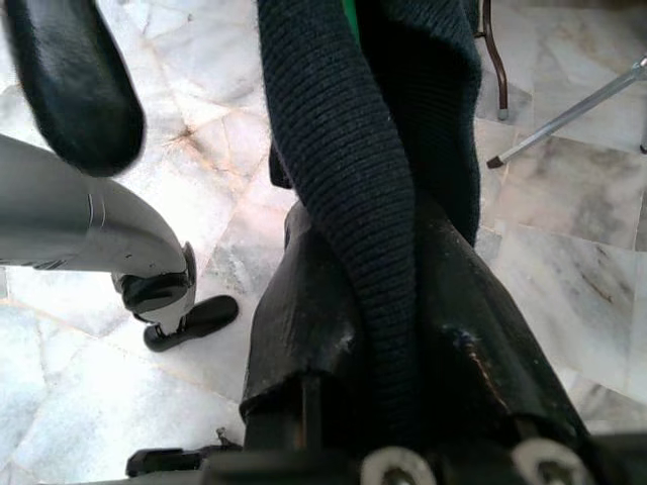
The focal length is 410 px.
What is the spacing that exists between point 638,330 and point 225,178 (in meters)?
0.986

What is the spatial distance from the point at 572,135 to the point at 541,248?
1.197ft

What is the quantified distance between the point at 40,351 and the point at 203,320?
0.335m

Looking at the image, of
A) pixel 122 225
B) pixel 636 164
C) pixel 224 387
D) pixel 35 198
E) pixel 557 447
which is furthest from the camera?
pixel 636 164

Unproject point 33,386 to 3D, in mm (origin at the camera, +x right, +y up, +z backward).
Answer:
(-558, -286, -775)

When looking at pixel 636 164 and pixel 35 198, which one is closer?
pixel 35 198

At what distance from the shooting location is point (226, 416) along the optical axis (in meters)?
0.759

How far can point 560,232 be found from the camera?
3.128 feet

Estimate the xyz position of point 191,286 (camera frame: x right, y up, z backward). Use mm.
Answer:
(-174, -64, -533)

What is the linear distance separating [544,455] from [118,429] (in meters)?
0.864

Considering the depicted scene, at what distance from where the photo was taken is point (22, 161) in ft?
0.860

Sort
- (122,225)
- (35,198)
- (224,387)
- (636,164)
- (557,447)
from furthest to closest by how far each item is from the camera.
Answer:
(636,164), (224,387), (122,225), (35,198), (557,447)

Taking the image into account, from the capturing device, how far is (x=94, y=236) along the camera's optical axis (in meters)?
0.326

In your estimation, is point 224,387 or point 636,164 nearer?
point 224,387

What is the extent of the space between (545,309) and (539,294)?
0.034 m

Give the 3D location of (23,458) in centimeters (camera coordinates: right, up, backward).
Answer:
(-53.7, -39.5, -72.5)

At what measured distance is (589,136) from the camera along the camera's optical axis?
107.7 cm

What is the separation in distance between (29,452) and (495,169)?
3.770 feet

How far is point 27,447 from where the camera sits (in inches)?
28.83

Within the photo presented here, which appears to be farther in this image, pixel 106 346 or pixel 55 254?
pixel 106 346

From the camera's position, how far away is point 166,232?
1.462 feet

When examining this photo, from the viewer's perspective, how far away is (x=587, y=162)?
1.042 meters

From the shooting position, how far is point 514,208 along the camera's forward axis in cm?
97.0
